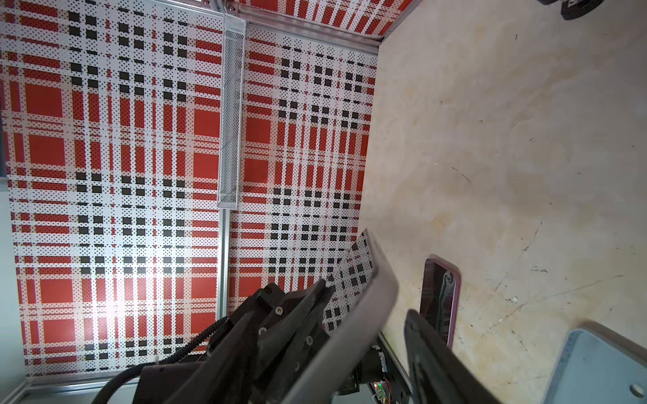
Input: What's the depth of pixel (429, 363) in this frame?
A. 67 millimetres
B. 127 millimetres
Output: A. 67 millimetres
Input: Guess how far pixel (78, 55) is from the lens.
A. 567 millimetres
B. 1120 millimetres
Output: A. 567 millimetres
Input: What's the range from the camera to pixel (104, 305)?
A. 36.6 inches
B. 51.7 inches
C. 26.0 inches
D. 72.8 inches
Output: C. 26.0 inches
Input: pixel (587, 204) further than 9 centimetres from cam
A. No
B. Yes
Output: B. Yes
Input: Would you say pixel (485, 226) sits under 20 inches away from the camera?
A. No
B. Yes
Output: B. Yes
